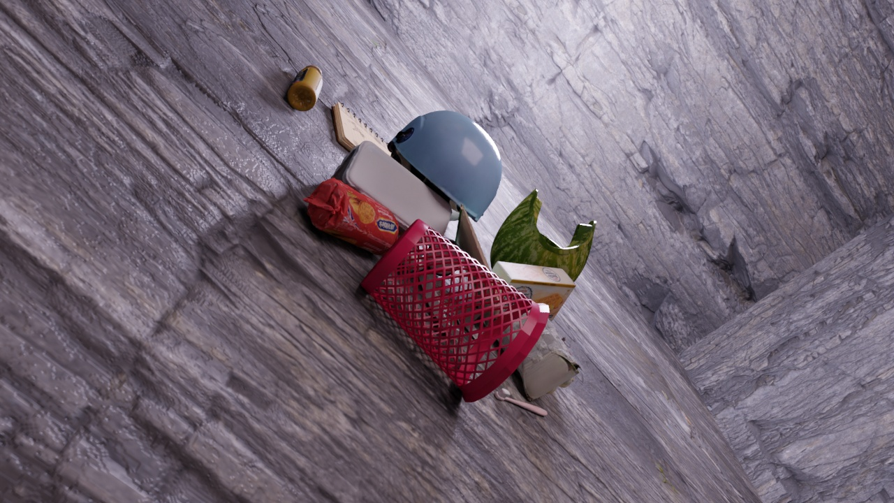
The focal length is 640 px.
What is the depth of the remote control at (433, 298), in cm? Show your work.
Edge pixels: (439, 272), (439, 327)
Physical size parallel to the image plane ≈ 9.5 cm
Size in pixels = 327 − 272 = 55 px
Depth = focal length × physical size / size in pixels = 640 × 9.5 / 55 = 110.5 cm
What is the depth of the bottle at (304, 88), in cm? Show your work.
Edge pixels: (315, 65), (296, 109)
Physical size parallel to the image plane ≈ 9.3 cm
Size in pixels = √((315 − 296)² + (109 − 65)²) = 48 px
Depth = focal length × physical size / size in pixels = 640 × 9.3 / 48 = 124.0 cm
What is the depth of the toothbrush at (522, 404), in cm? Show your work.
Edge pixels: (494, 391), (547, 412)
Physical size parallel to the image plane ≈ 10.0 cm
Size in pixels = √((547 − 494)² + (412 − 391)²) = 57 px
Depth = focal length × physical size / size in pixels = 640 × 10.0 / 57 = 112.3 cm
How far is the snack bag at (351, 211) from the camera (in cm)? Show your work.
Edge pixels: (310, 194), (394, 242)
Physical size parallel to the image plane ≈ 14.7 cm
Size in pixels = √((394 − 310)² + (242 − 194)²) = 97 px
Depth = focal length × physical size / size in pixels = 640 × 14.7 / 97 = 97.0 cm
